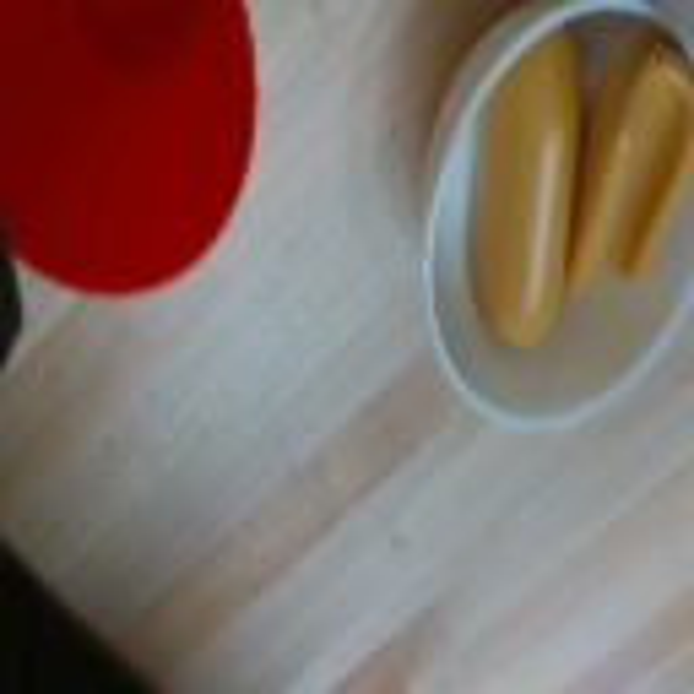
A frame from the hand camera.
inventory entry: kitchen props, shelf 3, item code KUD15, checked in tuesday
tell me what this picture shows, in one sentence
a white bowl holding two yellow-orange pieces sits on a pale wooden surface, with a smooth red rounded object at the upper left and dark shapes along the left edge.

How far is the spot at (322, 631) to the spot at (479, 637) (metres)?
about 0.094 m

Estimate depth: the white bowl at (528, 387). Report lengths in metres.
about 0.273 m

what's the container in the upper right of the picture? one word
bowl

The white bowl at (528, 387) and the spot at (360, 517): distance (metres)?
about 0.108 m

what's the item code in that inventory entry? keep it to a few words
KUD15

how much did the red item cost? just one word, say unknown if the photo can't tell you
unknown

